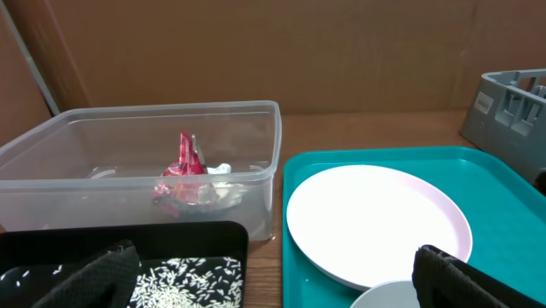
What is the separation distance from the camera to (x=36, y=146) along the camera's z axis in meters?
0.368

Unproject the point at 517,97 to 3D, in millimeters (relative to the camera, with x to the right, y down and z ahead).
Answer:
(336, -78, 387)

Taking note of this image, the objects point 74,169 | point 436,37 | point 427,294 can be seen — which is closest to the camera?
point 427,294

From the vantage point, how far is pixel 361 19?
0.515 m

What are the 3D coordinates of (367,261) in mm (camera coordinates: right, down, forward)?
(92, 104, 278)

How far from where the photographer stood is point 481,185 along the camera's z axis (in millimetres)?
373

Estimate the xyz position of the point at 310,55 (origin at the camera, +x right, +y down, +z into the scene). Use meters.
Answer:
(0.073, -0.190, 0.556)

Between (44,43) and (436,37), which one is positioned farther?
(44,43)

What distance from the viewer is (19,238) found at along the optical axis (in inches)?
11.24

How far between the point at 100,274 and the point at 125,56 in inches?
24.74

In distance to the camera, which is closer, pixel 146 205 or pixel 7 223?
pixel 146 205

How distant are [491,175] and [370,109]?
26.6 cm

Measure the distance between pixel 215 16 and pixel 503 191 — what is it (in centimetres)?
53.2

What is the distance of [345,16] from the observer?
514mm

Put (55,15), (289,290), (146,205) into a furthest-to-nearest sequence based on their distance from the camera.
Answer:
(55,15) > (146,205) > (289,290)

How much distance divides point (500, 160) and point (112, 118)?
0.573m

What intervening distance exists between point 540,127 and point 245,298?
0.408 m

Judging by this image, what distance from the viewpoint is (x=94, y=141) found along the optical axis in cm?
44.4

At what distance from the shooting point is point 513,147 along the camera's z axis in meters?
0.392

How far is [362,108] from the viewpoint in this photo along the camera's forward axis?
60.4 centimetres

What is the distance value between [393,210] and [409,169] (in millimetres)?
104

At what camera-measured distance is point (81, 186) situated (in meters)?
0.265

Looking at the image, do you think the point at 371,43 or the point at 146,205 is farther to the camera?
the point at 371,43
